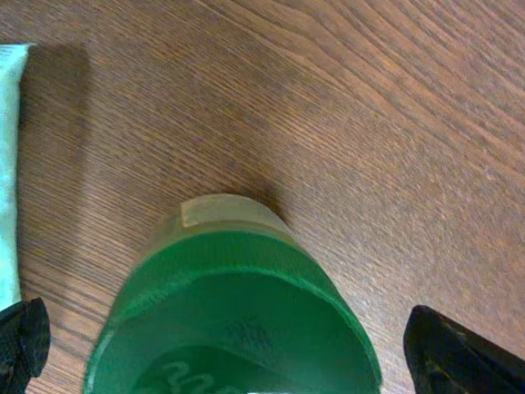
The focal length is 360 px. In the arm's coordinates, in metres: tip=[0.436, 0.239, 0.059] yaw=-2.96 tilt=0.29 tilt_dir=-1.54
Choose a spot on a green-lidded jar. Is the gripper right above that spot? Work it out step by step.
Green-lidded jar: at (233, 321)
Going straight down, the gripper lands at: (217, 324)
Offset right in the picture ≈ 0.002 m
Offset up in the picture ≈ 0.012 m
Picture right, in the arm's axes = (cos(yaw), sin(yaw)) = (cos(-2.96), sin(-2.96)) = (-0.984, -0.181)
Picture up, in the arm's axes = (-sin(yaw), cos(yaw)) = (0.181, -0.984)
Move = offset right × picture right + offset up × picture up = 0.002 × (-0.984, -0.181) + 0.012 × (0.181, -0.984) = (0.000, -0.012) m
New position = tip + move = (0.436, 0.239) + (0.000, -0.012) = (0.436, 0.227) m
Distance to move = √(0.000² + (-0.012)²) = 0.012 m
Lined up (within 0.02 m)? 0.012 < 0.02, so yes
